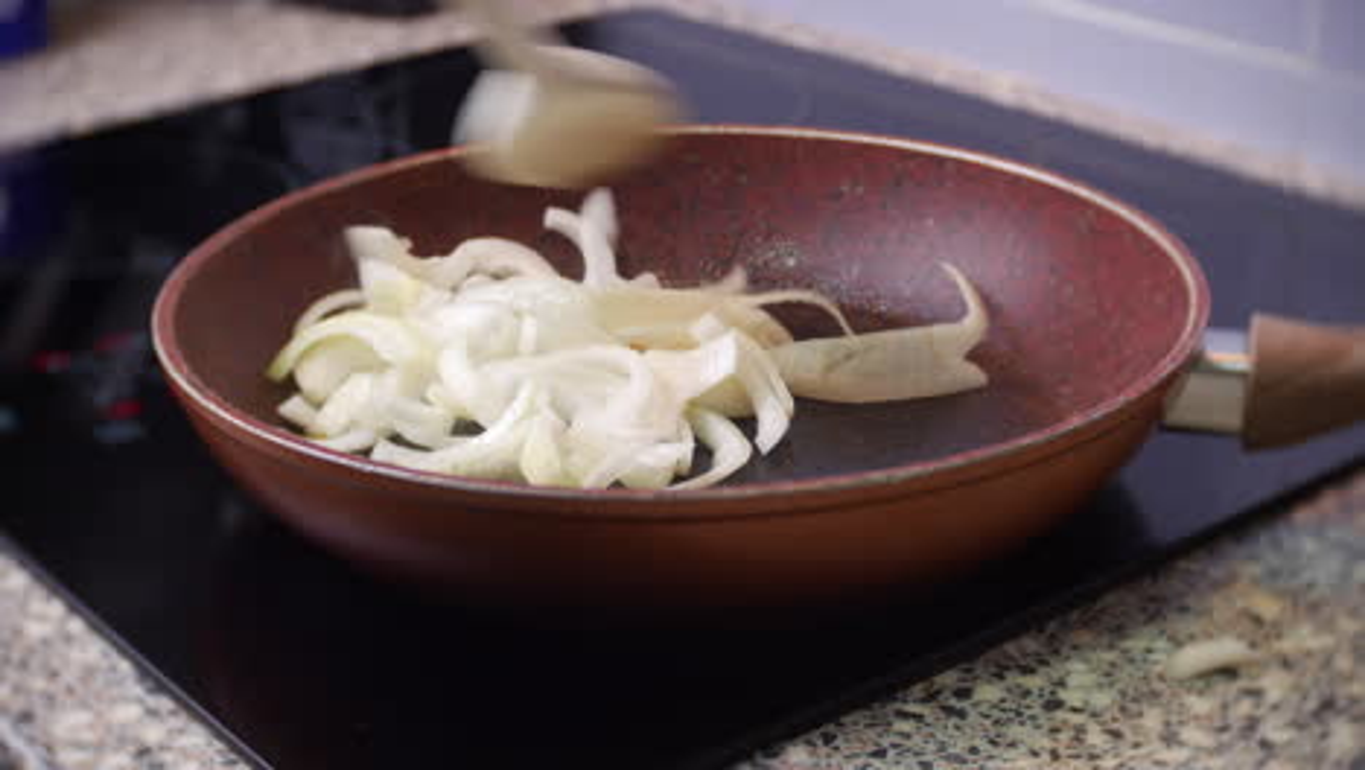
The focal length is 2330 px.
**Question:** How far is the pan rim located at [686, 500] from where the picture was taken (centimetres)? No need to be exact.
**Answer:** Estimated at 60 cm.

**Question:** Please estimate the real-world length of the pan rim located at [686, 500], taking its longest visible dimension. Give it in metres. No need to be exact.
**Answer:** Looks like 0.27 m.

